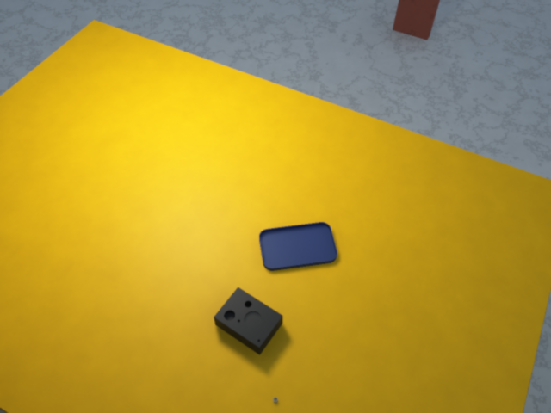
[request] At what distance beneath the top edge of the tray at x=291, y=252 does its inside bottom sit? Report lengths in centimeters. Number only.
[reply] 1.1
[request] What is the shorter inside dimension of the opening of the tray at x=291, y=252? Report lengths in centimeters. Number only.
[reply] 11.3
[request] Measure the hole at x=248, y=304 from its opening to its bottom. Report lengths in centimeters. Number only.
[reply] 2.7
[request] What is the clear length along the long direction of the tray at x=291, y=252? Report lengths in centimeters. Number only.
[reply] 18.3
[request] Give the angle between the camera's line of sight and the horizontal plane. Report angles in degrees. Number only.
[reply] 54
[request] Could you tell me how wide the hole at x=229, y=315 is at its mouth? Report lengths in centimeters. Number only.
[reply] 2.5
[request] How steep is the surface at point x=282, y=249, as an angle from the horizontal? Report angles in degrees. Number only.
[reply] 0
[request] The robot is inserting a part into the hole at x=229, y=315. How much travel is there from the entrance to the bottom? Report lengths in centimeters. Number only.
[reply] 1.3
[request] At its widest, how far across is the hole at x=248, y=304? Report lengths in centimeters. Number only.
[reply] 1.6
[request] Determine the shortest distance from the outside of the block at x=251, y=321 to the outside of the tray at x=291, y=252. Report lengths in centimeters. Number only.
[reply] 9.5
